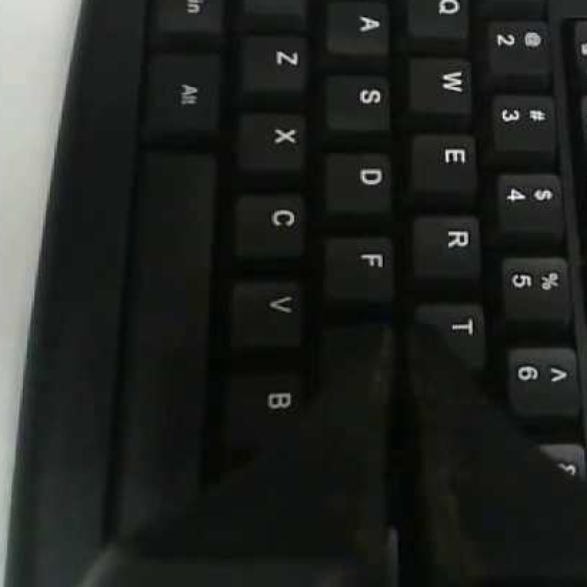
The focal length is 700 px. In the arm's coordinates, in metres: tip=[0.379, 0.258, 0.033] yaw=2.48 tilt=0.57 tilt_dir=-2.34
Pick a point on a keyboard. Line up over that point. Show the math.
Keyboard: at (396, 114)
Going straight down, the gripper lands at: (389, 406)
Error right in the image ≈ 0.001 m
Error up in the image ≈ 0.063 m
Image right, in the arm's axes = (cos(yaw), sin(yaw)) = (cos(2.48), sin(2.48)) = (-0.789, 0.614)
Image up, in the arm's axes = (-sin(yaw), cos(yaw)) = (-0.614, -0.789)
Move = error right × image right + error up × image up = 0.001 × (-0.789, 0.614) + 0.063 × (-0.614, -0.789) = (-0.039, -0.049) m
New position = tip + move = (0.379, 0.258) + (-0.039, -0.049) = (0.340, 0.209) m
Length of the move = √((-0.039)² + (-0.049)²) = 0.063 m
Lined up already (within 0.02 m)? 0.063 ≥ 0.02, so no
